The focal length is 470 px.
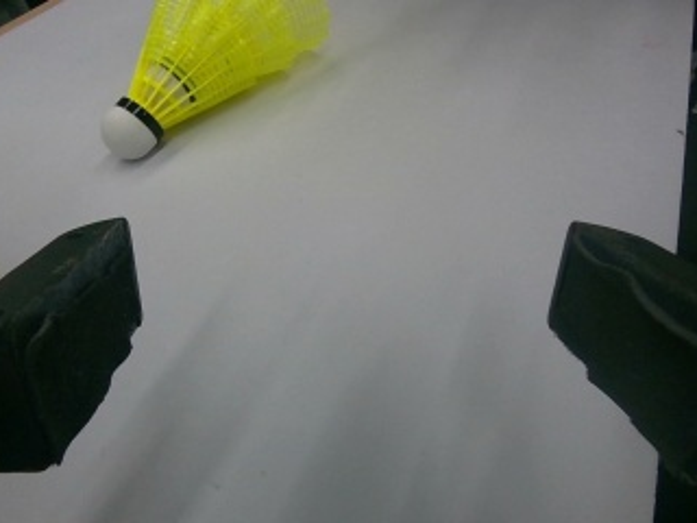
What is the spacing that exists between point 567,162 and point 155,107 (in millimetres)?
190

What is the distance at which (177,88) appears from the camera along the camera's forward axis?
23.0cm

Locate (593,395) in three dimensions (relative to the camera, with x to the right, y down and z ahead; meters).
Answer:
(0.066, 0.036, 0.133)

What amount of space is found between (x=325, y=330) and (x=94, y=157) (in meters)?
0.174

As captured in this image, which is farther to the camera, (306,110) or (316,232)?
(306,110)

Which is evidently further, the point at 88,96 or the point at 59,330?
the point at 88,96

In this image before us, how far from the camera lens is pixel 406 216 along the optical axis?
18.7 cm

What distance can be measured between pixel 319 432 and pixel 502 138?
15.0 cm

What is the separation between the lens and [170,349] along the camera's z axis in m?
0.157

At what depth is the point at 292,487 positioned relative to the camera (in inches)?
4.87

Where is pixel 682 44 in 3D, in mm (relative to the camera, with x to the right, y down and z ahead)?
(167, -109, 250)

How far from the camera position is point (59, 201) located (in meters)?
0.220

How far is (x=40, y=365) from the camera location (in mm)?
64

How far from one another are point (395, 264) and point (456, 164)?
0.061m

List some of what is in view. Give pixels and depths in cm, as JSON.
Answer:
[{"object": "shuttlecock", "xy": [210, 59], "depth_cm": 23.3}]

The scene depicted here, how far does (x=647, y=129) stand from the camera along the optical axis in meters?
0.206

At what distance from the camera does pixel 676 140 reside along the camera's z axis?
200 mm

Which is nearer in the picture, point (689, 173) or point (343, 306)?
point (343, 306)
